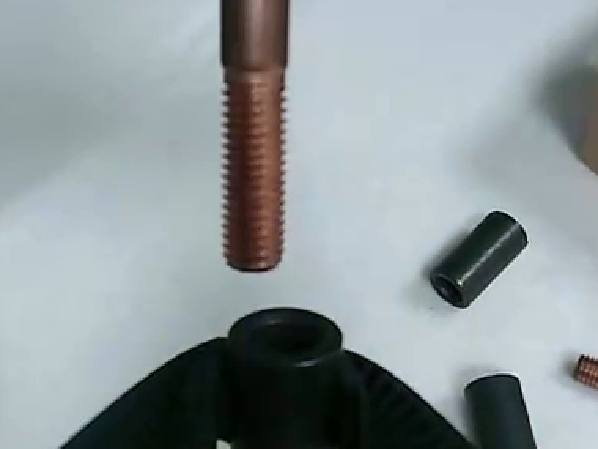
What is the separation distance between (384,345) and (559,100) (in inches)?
5.36

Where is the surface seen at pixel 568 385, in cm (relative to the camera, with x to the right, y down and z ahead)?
(8.8, 5.2, 22.8)

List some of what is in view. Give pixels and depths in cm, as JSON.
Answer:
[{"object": "black sleeve", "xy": [280, 429], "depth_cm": 12.2}]

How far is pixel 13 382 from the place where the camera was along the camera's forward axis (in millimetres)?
250

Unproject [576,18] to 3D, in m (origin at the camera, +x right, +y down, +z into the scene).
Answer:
(0.127, -0.094, 0.329)

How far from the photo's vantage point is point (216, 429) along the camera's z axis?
12.3 centimetres

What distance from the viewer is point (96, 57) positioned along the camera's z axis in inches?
13.72

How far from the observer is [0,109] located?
334 millimetres

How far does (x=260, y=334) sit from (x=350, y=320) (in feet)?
0.405

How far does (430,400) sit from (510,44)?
0.175 meters

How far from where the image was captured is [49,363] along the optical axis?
0.253 meters

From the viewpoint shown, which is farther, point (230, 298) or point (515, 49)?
point (515, 49)

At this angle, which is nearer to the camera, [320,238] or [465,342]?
[465,342]

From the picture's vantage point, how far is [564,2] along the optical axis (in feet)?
1.101

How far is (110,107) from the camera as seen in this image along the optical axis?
32.7 cm

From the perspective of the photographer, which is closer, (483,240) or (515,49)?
(483,240)

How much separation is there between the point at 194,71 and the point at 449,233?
14.6cm

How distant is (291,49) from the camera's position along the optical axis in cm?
33.7
